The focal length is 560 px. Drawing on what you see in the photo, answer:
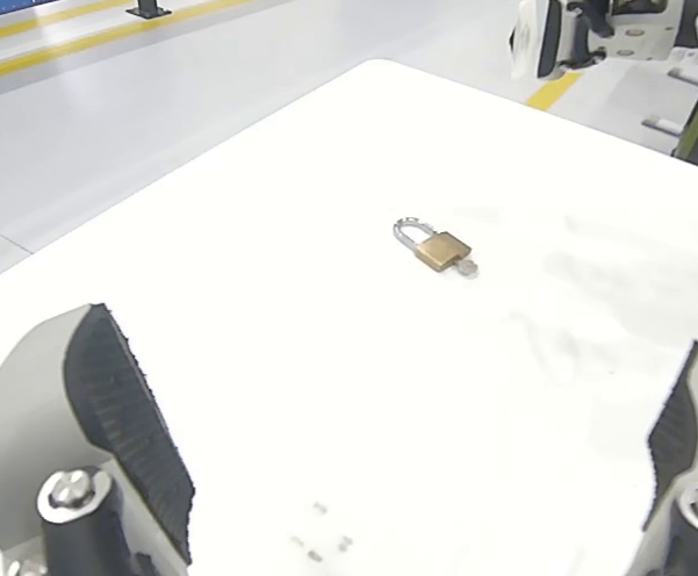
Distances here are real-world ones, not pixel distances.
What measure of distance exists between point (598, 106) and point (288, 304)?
235.8cm

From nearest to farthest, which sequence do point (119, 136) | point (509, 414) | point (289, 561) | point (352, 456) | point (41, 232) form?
1. point (289, 561)
2. point (352, 456)
3. point (509, 414)
4. point (41, 232)
5. point (119, 136)

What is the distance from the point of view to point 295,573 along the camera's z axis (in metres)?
0.30

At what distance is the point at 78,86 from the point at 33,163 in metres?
0.50

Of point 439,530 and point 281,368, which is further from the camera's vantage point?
point 281,368

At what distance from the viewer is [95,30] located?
7.826 feet

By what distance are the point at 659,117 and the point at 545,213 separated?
217.3cm

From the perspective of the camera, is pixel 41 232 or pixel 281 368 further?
pixel 41 232

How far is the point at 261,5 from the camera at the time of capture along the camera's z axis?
2.83 m

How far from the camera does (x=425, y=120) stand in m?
0.71

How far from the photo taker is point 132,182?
5.454 ft

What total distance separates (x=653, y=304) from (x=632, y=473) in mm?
193

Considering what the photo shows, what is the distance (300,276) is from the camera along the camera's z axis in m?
0.48

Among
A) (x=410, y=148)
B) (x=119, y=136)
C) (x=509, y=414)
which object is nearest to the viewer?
(x=509, y=414)

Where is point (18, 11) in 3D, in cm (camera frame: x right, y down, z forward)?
(-122.2, -102.5, 221.2)

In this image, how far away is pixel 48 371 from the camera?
0.09 meters

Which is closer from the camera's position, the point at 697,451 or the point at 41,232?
the point at 697,451

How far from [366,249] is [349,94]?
311 millimetres

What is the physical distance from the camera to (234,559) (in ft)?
0.99

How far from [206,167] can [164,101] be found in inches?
63.13

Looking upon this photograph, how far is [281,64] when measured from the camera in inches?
92.58

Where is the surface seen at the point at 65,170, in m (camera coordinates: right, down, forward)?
(-0.794, -0.330, 1.675)

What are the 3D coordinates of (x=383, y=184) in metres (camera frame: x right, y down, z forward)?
(0.037, -0.109, 0.593)
